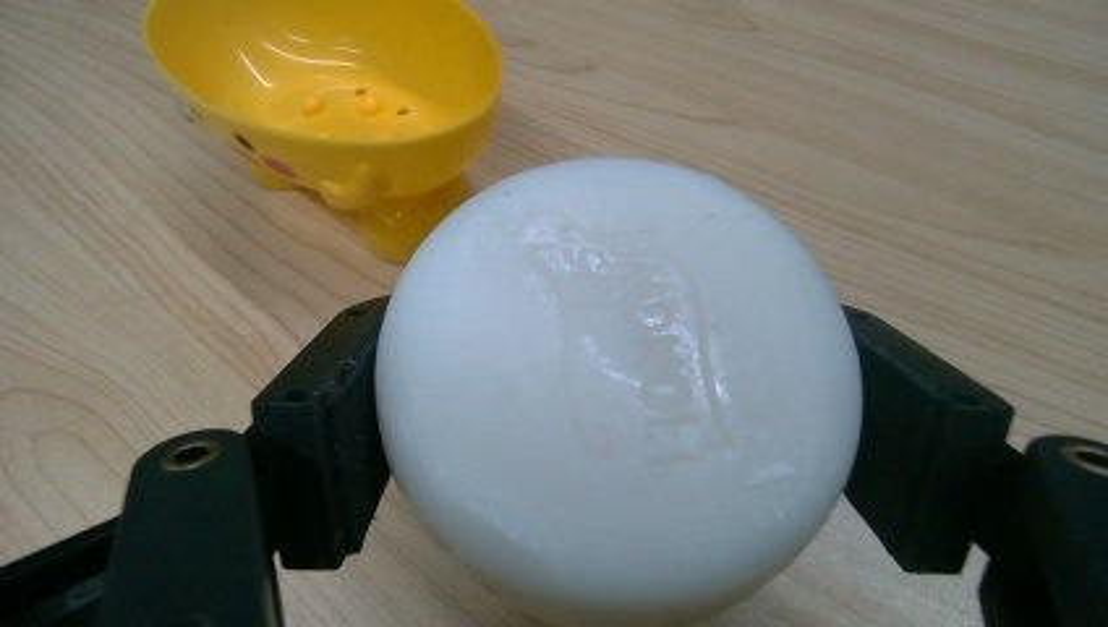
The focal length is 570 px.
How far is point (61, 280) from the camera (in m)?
0.189
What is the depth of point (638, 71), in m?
0.235
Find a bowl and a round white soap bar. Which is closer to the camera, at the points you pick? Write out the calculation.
Bowl: at (343, 87), depth ≈ 20.0 cm
Round white soap bar: at (620, 385), depth ≈ 7.0 cm
Comparison: 7.0 < 20.0
Closer: round white soap bar
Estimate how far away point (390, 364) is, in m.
0.077
